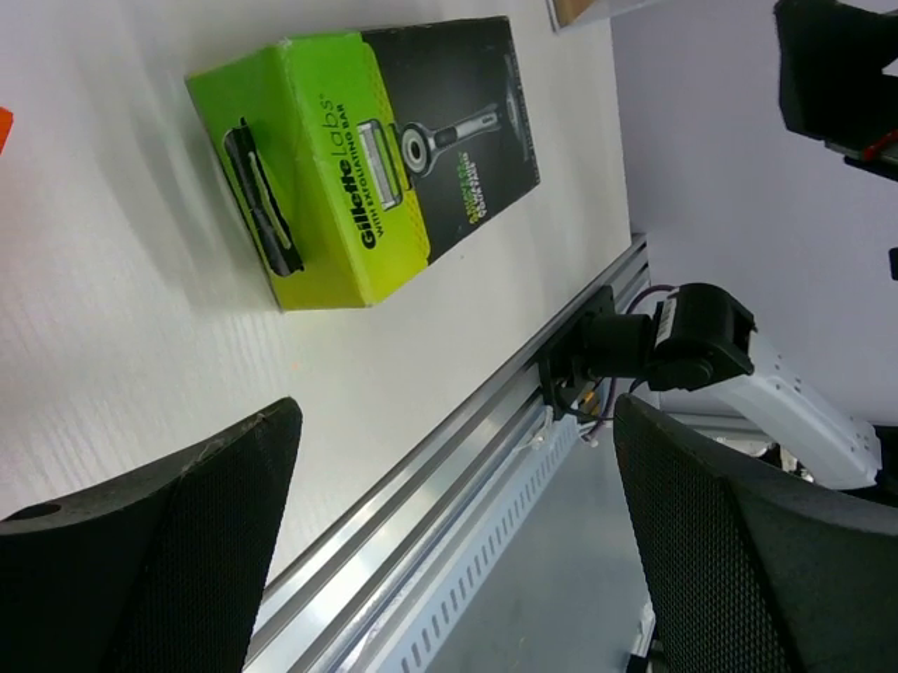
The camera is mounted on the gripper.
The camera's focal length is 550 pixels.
> How far would the fingers have to move in a straight line to touch the lime-green pack? Roughly is fine. Write numbers in words.
one hundred one millimetres
